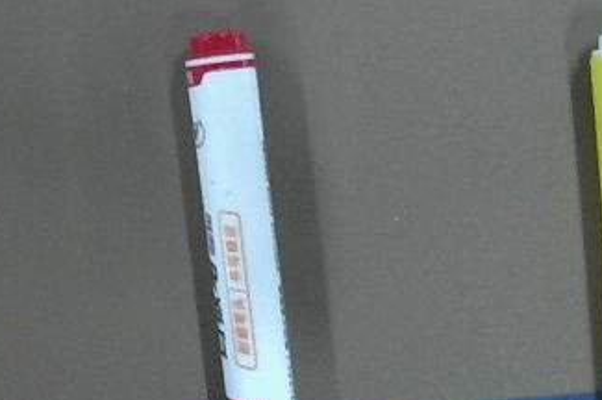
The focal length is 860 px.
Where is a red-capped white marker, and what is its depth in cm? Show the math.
Location: (221, 67)
Opposite edges: (216, 278), (278, 271)
Apparent span = √((278 - 216)² + (278 - 271)²) = 62 px
Actual span ≈ 1.4 cm
Distance from the camera = focal length × actual span / apparent span = 860 × 1.4 / 62 = 19.4 cm
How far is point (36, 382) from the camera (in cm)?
19.7
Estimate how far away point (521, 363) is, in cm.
19.9
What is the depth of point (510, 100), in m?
0.200
